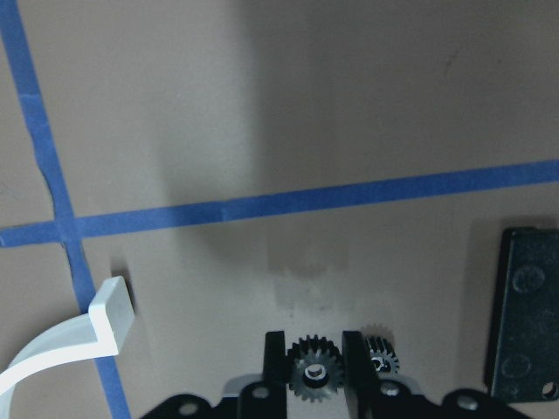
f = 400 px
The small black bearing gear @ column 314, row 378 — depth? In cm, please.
12.7 cm

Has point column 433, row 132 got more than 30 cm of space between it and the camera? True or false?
false

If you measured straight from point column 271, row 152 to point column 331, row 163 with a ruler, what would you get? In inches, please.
1.0 in

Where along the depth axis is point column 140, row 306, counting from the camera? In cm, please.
19.3 cm

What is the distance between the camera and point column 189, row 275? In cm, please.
18.9 cm

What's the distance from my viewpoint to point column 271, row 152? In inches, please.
6.8 in

